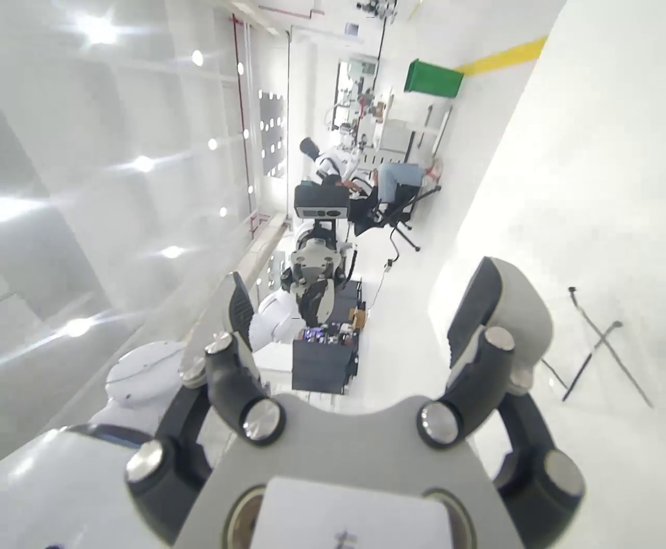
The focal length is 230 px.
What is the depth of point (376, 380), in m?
3.276
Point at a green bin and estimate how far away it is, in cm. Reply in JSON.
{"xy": [426, 79], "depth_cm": 209.4}
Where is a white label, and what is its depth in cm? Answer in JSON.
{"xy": [302, 513], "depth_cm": 4.6}
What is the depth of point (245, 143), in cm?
629.7
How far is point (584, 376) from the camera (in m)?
0.219
